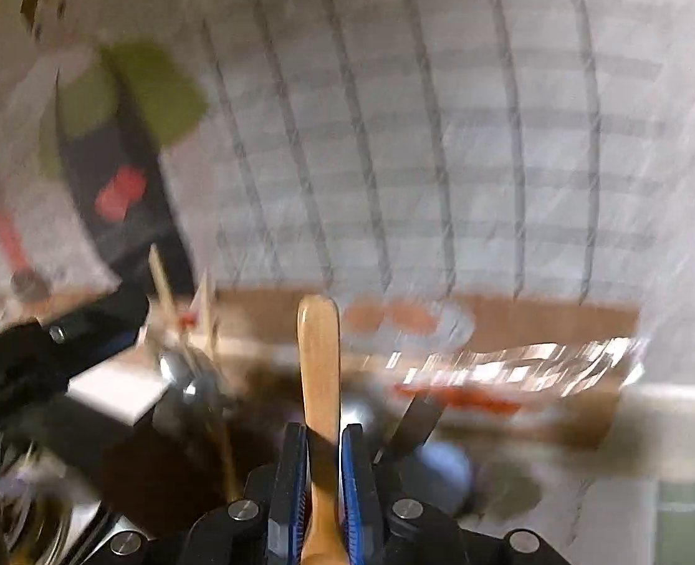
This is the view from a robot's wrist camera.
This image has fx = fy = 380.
The picture puts the wooden spoon located at (320,413) at a depth of 11.4 centimeters.
In the real scene, the utensil holder located at (174,475) and the wooden spoon located at (320,413) are separated by 13.4 centimeters, point to point.
Of the two, pixel (148,468) and pixel (524,555), the one nearest the camera is pixel (524,555).
The utensil holder located at (174,475) has a depth from the camera of 18.4 centimeters.
Along the camera's viewing axis, pixel (260,178) is 23.6 centimeters out.
The camera sees pixel (581,332) at a depth of 19.9 centimeters.
Of pixel (153,495) and pixel (57,86), the one in front from the camera's view is pixel (153,495).
A string stretched from pixel (57,86) to pixel (148,468) would measure 34.6 centimeters.
